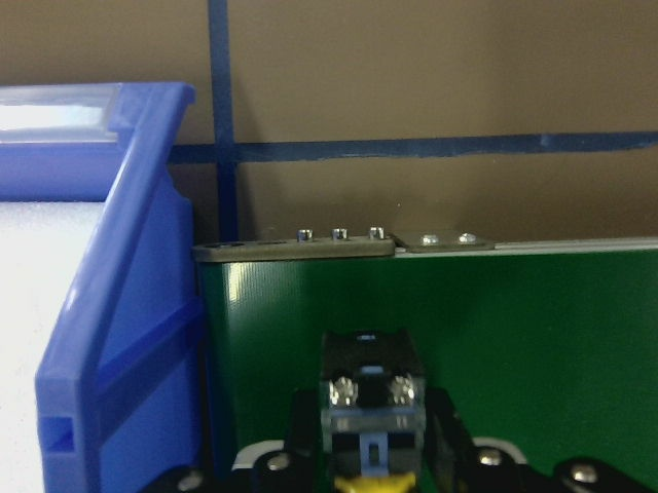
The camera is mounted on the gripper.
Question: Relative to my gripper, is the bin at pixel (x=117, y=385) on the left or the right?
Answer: That's left.

